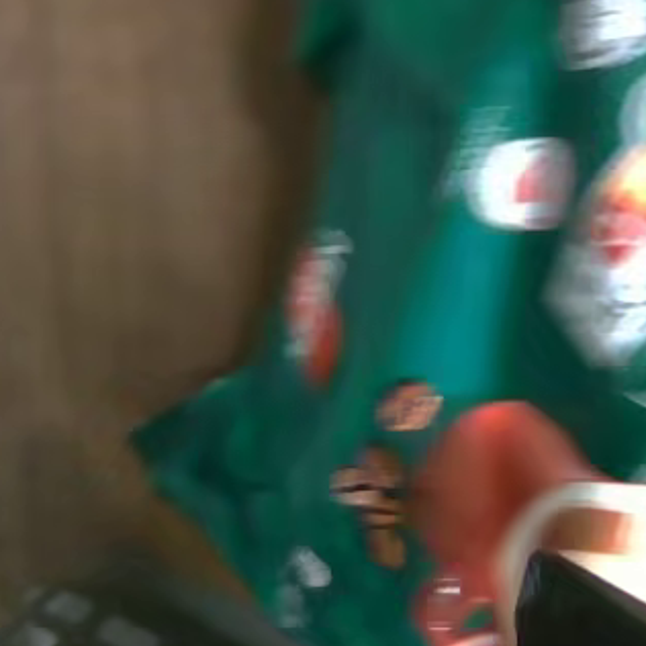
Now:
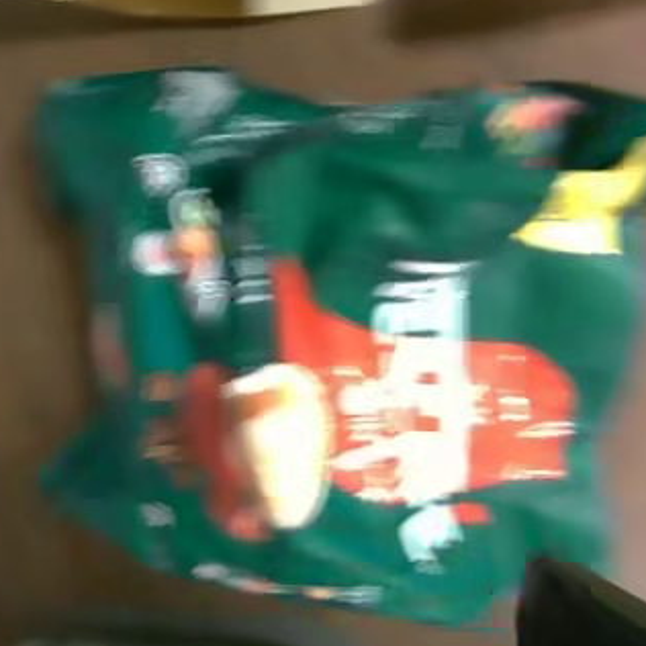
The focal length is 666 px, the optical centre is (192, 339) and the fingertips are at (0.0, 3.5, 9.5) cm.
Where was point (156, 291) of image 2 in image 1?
[491, 257]
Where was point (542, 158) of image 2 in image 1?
out of view
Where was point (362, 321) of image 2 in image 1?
out of view
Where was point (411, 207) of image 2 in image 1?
out of view
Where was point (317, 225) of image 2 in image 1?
out of view
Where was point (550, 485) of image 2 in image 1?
out of view
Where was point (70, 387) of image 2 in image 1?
[227, 331]
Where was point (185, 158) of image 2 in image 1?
out of view
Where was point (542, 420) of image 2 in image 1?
out of view
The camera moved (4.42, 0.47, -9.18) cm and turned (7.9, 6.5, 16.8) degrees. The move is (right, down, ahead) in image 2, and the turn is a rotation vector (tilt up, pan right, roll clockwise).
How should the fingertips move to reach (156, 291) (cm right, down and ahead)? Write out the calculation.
Same point in image 1: (491, 257)
Lens distortion: small
Corrected for the turn = (491, 257) rotated by (-7.9, -6.5, -16.8) degrees = (381, 282)
Parallax in x = 381 − 156 = 225 px
Pixels from centre = 381 − 192 = 189 px
Depth = (focal length × move right − pixels from centre × move ahead) / parallax = (666 × 4.42 − 189 × (-9.18)) / 225 = (2943.72 − (-1735.02)) / 225 = 4678.74 / 225 = 20.8 cm
Right of the camera = (x − centre x) × depth / focal length = (156 − 192) × 20.8 / 666 = -1.1 cm
Down from the camera = (y − centre y) × depth / focal length = (291 − 339) × 20.8 / 666 = -1.5 cm
Offset = (right, down, depth) − fingertips = (-1.1, -1.5, 20.8) − (0.0, 3.5, 9.5) = (-1.1, -5.0, 11.3) cm
Between the fingers? no
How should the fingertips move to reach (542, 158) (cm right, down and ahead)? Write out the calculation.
Same point in image 1: out of view, so can't triangulate
Estimated depth ≈ 17.1 cm
Right of the camera = (x − centre x) × depth / focal length = (542 − 192) × 17.1 / 666 = 9.0 cm
Down from the camera = (y − centre y) × depth / focal length = (158 − 339) × 17.1 / 666 = -4.6 cm
Offset = (right, down, depth) − fingertips = (9.0, -4.6, 17.1) − (0.0, 3.5, 9.5) = (9.0, -8.1, 7.6) cm
Between the fingers? no
